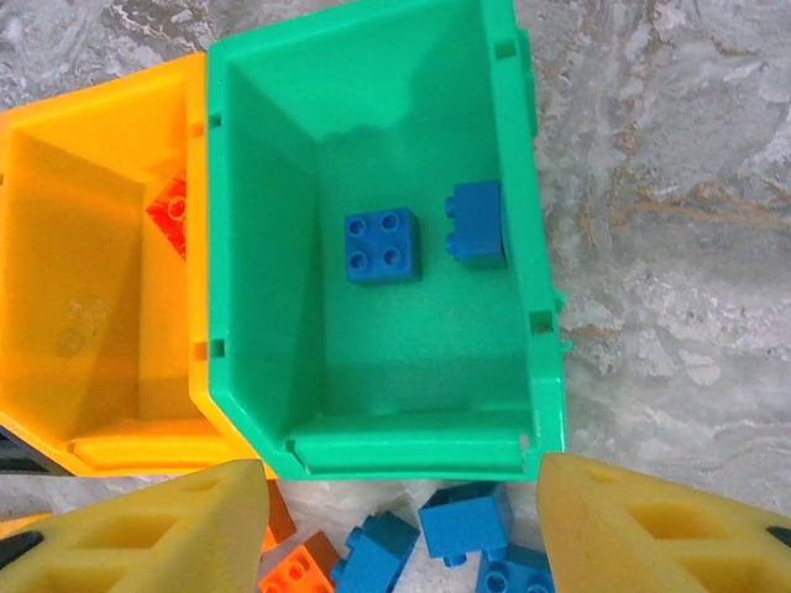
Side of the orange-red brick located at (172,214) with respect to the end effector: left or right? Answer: left
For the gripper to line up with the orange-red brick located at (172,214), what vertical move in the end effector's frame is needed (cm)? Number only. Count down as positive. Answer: -0.2
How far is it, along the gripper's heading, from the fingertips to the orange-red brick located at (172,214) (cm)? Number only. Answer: 18.4
